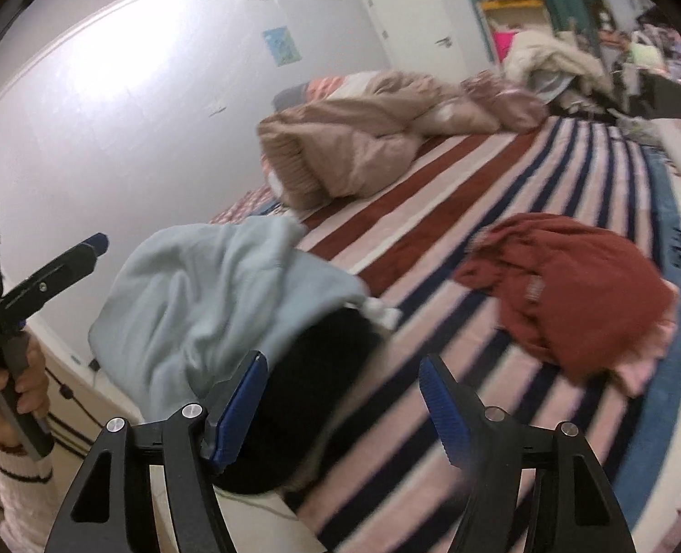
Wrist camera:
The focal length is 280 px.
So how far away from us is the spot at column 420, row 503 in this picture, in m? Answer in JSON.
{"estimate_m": 0.190}
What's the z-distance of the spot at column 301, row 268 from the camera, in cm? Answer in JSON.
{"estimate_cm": 24.5}
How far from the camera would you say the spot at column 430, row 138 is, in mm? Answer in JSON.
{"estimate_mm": 878}
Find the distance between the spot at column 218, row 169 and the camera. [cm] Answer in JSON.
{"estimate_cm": 200.3}
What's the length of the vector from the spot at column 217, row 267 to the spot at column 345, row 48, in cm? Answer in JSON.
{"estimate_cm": 319.1}
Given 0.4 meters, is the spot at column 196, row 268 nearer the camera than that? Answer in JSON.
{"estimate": true}
